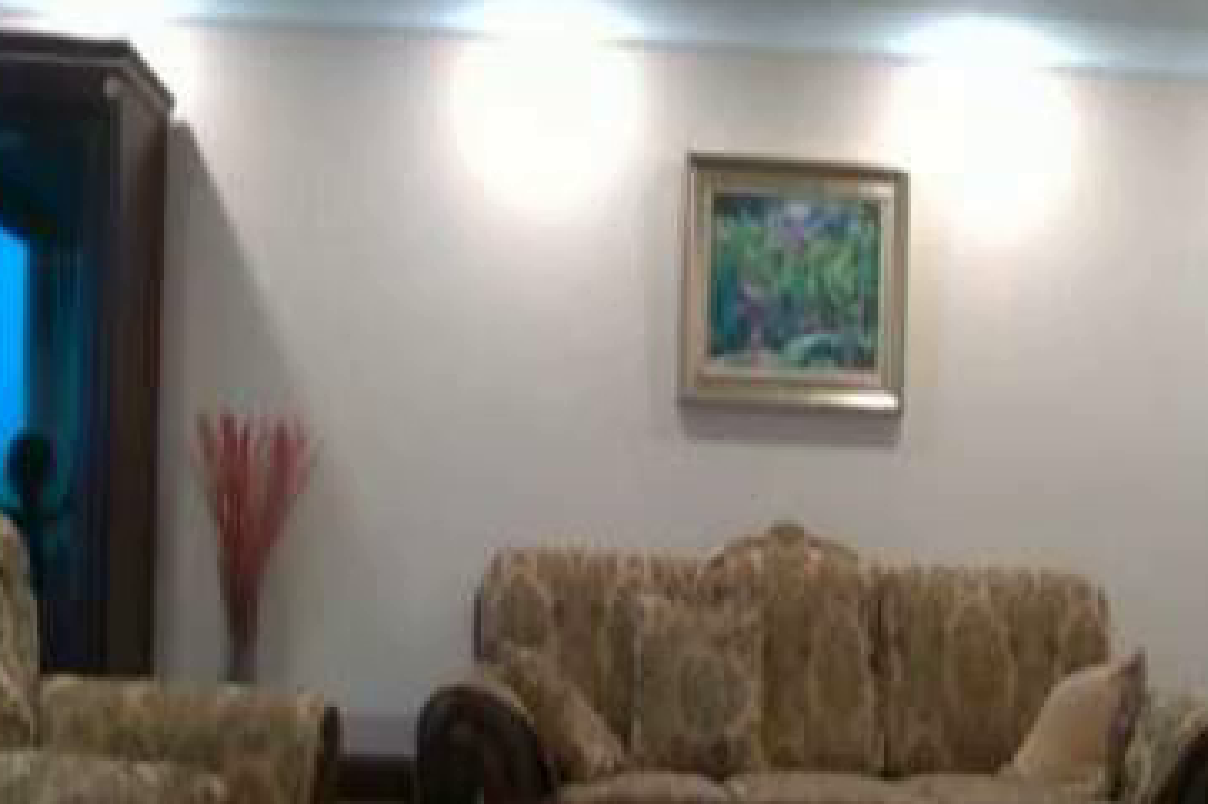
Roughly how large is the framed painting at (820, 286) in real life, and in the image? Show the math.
Real span ≈ 78.6 cm
Edges: (681, 282), (905, 290)
Span in pixels = √((905 - 681)² + (290 - 282)²) = 224 px
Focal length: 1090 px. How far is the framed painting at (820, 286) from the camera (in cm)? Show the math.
Distance from the camera = focal length · real span / span in pixels = 1090 · 78.6 / 224 = 382.5 cm
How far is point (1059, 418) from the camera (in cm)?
382.0
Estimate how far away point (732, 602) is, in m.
3.441
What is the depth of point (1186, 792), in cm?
285.2
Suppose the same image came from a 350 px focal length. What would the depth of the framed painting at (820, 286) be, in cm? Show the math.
Distance from the camera = focal length · real span / span in pixels = 350 · 78.6 / 224 = 122.8 cm
